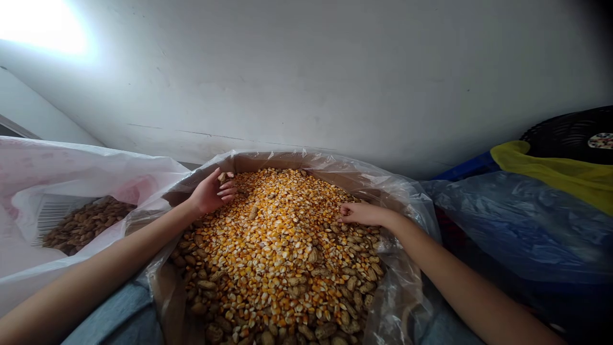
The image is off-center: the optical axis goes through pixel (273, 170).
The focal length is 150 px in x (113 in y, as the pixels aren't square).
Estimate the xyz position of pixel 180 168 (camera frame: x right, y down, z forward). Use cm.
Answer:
(-24.6, -0.8, 39.8)

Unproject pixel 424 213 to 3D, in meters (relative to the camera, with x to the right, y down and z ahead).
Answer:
(0.273, 0.102, 0.272)

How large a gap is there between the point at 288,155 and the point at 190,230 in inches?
12.10

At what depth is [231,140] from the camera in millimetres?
444

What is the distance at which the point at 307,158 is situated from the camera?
419 mm

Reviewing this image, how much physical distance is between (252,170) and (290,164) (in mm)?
113

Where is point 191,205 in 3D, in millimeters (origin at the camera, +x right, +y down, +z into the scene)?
(-148, 83, 273)

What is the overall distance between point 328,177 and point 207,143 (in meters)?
0.392

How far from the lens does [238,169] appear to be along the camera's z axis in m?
0.421

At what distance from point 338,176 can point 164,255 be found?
0.413 metres

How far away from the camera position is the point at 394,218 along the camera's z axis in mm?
244

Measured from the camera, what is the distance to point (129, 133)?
493mm

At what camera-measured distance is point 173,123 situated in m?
0.425

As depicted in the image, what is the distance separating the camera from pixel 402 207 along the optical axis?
0.284 meters

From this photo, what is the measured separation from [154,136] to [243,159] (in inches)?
13.50

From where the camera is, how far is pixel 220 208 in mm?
353

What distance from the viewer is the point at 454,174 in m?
0.364

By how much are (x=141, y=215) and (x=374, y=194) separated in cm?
49.6
